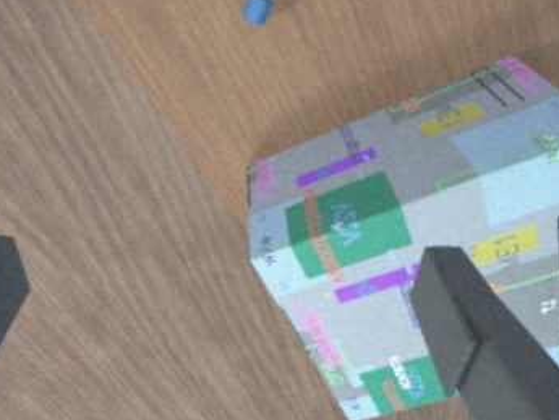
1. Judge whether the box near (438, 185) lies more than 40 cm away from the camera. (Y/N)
N
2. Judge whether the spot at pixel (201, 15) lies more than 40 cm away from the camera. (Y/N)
N
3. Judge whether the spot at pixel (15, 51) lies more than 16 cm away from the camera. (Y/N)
Y
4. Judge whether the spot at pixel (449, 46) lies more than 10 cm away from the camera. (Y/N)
Y
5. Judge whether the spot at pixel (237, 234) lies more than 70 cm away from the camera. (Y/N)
N
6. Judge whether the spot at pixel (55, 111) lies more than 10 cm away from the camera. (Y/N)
Y
